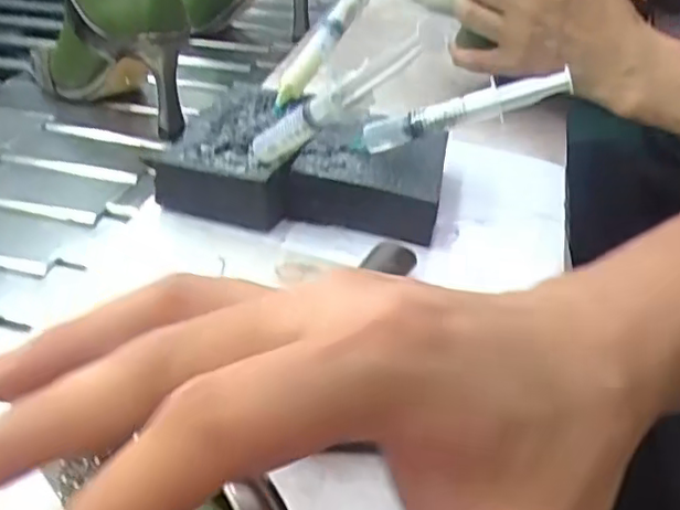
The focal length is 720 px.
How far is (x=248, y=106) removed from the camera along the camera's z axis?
48.9cm

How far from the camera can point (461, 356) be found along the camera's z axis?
159 millimetres

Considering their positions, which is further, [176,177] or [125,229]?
[125,229]

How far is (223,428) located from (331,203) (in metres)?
0.284

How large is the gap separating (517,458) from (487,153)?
0.381m

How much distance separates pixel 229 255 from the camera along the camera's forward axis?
39.9 cm

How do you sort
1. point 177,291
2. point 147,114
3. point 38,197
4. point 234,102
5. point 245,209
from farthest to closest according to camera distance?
1. point 147,114
2. point 38,197
3. point 234,102
4. point 245,209
5. point 177,291

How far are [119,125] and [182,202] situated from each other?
298mm

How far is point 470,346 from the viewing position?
0.163 metres

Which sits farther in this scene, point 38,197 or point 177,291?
point 38,197

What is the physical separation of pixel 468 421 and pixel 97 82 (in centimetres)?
60.4

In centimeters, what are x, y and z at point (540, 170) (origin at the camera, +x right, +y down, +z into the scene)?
(14.3, -6.0, 51.4)

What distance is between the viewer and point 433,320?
0.527 ft

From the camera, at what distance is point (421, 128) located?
41.7 centimetres

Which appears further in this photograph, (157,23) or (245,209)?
(157,23)

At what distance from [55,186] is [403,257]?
33.3 centimetres

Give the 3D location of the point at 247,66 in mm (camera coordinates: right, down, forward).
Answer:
(-102, -209, 798)

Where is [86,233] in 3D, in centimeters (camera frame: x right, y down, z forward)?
(-18.4, -1.6, 52.2)

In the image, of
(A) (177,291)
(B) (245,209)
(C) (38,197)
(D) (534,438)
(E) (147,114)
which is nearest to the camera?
(D) (534,438)

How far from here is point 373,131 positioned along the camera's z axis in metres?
0.430

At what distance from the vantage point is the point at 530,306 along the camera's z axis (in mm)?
194

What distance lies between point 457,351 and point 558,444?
1.38 inches

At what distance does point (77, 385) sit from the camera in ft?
0.538
